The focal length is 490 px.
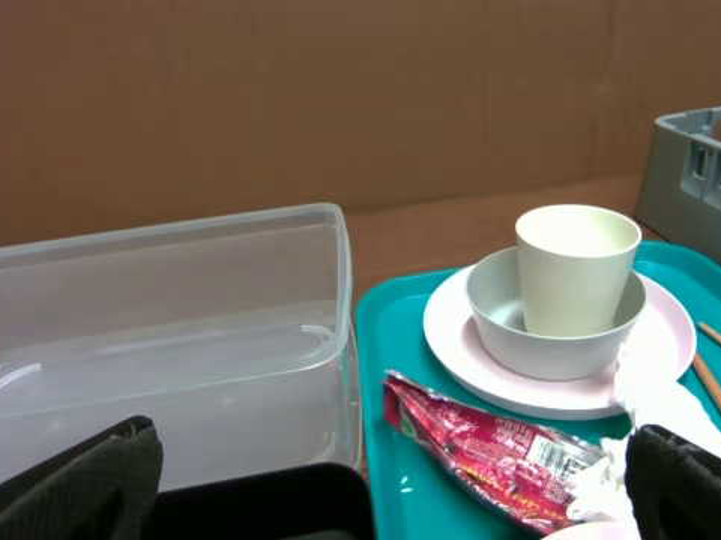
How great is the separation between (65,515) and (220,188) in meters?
0.562

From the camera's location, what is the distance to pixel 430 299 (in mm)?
390

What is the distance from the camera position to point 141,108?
55.5 centimetres

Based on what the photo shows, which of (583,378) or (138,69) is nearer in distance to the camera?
(583,378)

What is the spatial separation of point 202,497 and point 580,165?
1.861 ft

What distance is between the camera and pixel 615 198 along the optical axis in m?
0.565

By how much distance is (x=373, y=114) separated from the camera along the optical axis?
1.855ft

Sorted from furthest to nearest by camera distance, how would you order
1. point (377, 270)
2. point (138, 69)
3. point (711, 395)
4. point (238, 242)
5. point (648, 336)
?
point (138, 69), point (377, 270), point (238, 242), point (648, 336), point (711, 395)

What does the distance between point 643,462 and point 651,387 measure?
0.216 metres

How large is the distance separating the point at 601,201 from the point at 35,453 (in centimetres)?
57.3

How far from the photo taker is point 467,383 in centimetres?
30.3

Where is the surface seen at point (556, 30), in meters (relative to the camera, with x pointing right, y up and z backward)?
(0.218, 0.267, -0.525)

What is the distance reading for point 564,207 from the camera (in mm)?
327

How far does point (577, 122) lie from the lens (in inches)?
22.68

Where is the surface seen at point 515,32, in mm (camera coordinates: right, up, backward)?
(172, 263, -525)

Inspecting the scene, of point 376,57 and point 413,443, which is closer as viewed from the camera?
point 413,443

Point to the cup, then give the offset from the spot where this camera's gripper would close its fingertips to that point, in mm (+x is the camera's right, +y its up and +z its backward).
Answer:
(574, 263), offset (123, 38, -190)

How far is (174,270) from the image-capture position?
1.295 ft
